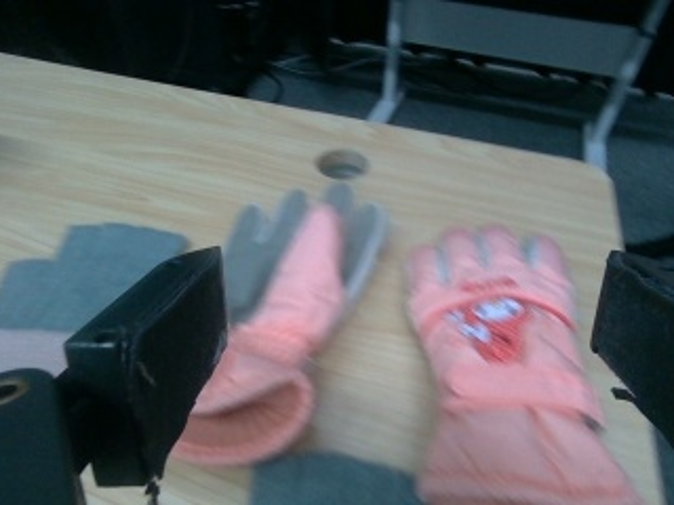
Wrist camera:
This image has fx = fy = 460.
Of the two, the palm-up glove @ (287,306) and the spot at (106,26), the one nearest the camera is the palm-up glove @ (287,306).
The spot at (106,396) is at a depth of 0.064 meters.
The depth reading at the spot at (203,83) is 1.599 meters.
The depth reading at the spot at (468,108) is 1.725 meters.
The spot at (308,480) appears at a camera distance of 0.229 meters.
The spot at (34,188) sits 0.408 meters from the camera.
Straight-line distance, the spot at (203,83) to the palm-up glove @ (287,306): 1.529 meters.
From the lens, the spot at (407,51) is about 1.936 meters away.
